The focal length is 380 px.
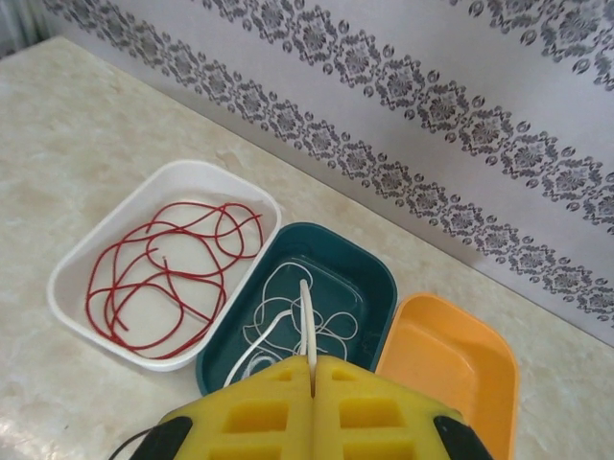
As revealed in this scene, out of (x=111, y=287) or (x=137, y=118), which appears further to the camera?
(x=137, y=118)

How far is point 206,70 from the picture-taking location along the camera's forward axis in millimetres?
556

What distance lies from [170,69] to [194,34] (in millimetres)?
84

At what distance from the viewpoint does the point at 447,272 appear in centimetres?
58.5

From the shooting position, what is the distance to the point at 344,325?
477 mm

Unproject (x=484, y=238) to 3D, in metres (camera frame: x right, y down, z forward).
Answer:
(0.265, 0.006, 0.560)

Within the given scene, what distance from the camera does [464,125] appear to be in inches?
18.09

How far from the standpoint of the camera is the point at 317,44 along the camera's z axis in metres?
0.465

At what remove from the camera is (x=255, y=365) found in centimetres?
41.7

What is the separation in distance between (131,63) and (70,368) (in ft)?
1.550

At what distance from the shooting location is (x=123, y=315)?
406mm

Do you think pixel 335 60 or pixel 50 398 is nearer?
pixel 50 398

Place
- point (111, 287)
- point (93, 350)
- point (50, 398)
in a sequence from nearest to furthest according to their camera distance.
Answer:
1. point (50, 398)
2. point (93, 350)
3. point (111, 287)

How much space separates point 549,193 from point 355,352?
1.037 feet

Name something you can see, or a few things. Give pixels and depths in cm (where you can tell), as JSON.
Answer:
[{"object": "orange tray", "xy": [446, 358], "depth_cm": 49.4}, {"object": "teal tray", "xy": [356, 274], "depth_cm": 49.6}, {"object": "white cable", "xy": [308, 322]}, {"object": "white tray", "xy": [224, 179], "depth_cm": 48.3}, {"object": "red cable", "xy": [166, 261]}]

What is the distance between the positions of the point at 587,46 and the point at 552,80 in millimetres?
39

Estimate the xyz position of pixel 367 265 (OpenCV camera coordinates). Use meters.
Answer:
(0.077, 0.040, 0.479)

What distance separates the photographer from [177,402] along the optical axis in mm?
379
